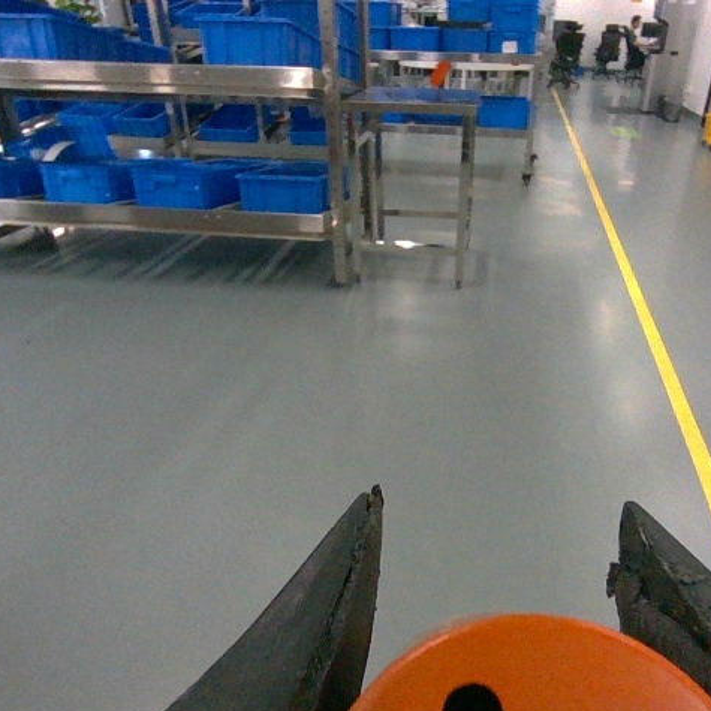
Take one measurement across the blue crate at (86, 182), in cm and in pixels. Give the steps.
True span: about 16.8 cm
Endpoints: (86, 162), (87, 203)
Span in the image = sqrt((87 - 86)^2 + (203 - 162)^2) = 41 px
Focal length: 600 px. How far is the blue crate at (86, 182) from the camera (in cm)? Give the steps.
Depth = focal length * true span / span in the image = 600 * 16.8 / 41 = 245.9 cm
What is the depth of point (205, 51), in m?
2.19
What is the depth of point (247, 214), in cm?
248.7
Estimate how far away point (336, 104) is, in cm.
234.4
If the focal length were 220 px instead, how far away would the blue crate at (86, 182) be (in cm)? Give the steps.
Depth = focal length * true span / span in the image = 220 * 16.8 / 41 = 90.1 cm
